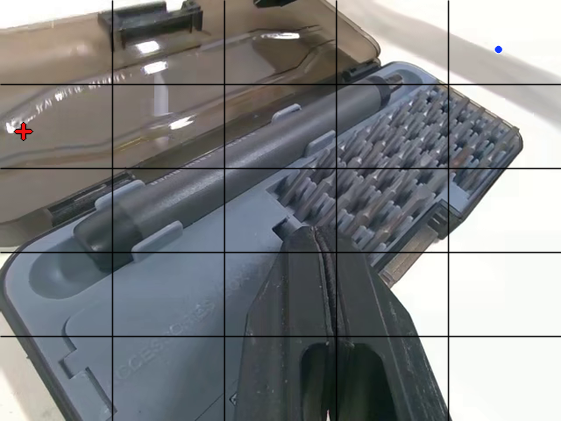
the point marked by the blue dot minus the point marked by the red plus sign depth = 121 mm.
